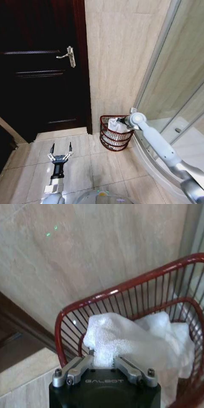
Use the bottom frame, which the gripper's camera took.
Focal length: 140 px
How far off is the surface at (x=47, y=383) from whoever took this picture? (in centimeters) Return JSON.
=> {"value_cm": 75.5}
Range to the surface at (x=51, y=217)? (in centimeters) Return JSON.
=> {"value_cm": 25.6}
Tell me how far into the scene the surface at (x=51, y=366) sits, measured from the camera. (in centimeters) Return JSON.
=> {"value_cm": 77.0}
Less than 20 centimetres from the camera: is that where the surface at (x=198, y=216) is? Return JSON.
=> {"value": false}
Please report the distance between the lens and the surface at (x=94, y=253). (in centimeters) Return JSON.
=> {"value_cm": 33.8}
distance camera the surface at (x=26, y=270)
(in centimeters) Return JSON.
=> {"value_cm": 30.7}
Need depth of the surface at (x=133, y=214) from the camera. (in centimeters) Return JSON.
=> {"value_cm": 30.5}
